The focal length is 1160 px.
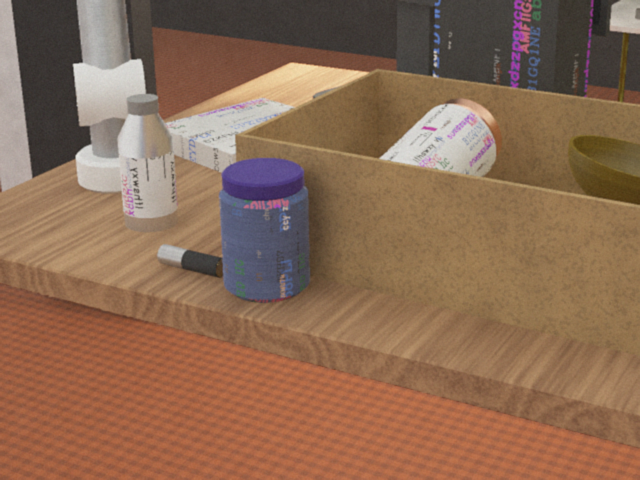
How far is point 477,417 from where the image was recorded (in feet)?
7.11

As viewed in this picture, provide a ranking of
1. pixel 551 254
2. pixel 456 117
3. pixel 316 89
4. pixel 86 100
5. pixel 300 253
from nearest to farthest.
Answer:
pixel 551 254
pixel 300 253
pixel 456 117
pixel 86 100
pixel 316 89

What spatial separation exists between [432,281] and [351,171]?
114mm

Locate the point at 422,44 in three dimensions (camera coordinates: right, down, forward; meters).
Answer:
(0.131, -0.251, 1.492)

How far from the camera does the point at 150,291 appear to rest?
101.6 centimetres

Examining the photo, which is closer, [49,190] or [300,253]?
[300,253]

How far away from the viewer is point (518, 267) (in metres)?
0.93

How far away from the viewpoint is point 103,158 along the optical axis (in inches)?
48.87

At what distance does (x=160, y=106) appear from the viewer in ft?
13.42

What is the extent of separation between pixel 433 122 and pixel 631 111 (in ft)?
0.63

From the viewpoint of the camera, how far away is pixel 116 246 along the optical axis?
3.641 ft

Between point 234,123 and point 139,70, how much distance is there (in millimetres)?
184

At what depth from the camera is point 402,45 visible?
1.52m

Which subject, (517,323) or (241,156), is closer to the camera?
(517,323)

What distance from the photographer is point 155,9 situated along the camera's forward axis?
5.22 metres

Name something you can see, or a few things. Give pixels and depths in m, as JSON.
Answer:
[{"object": "jar", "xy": [264, 229], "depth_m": 0.959}, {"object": "battery", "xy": [191, 260], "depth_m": 1.042}]

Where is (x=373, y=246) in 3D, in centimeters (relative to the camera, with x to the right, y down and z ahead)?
(4.6, 0.6, 99.3)

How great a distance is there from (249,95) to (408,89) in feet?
1.37
